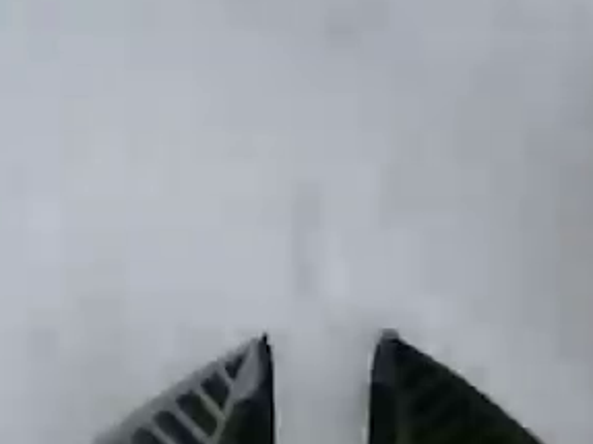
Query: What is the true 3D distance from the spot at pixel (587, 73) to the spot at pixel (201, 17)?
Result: They're about 9.3 cm apart.
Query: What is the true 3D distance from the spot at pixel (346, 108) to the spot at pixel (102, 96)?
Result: They're about 6.5 cm apart.
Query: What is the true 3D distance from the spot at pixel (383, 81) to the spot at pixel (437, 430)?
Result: They're about 9.2 cm apart.
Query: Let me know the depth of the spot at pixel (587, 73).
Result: Looks like 16.8 cm.
